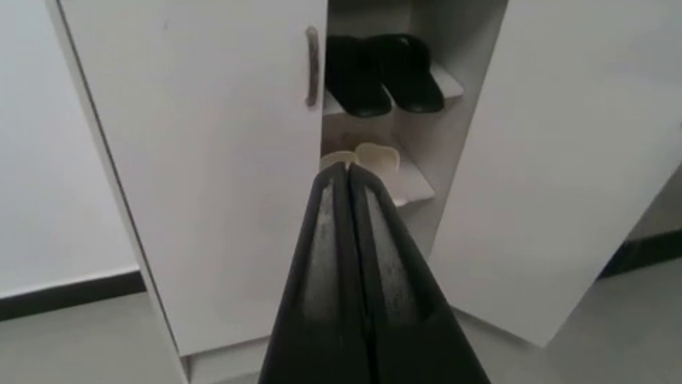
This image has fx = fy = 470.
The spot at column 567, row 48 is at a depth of 509 millimetres.
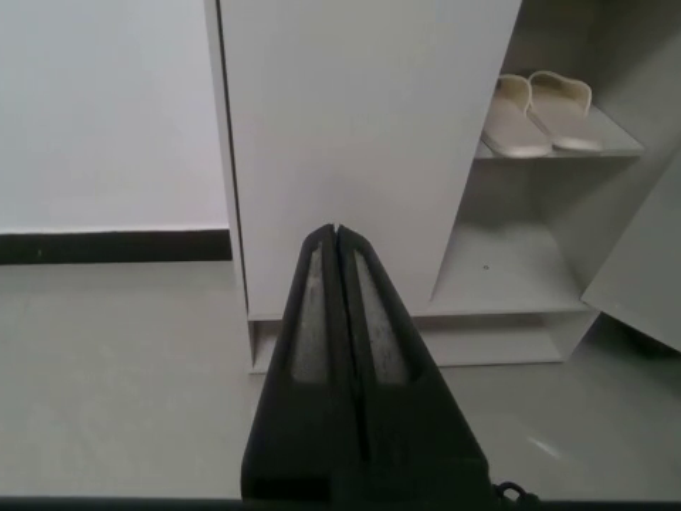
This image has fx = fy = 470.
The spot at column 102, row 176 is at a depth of 672 millimetres.
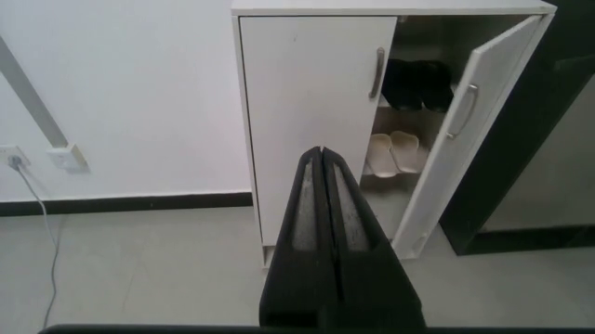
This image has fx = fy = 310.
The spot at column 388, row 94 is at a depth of 602 millimetres.
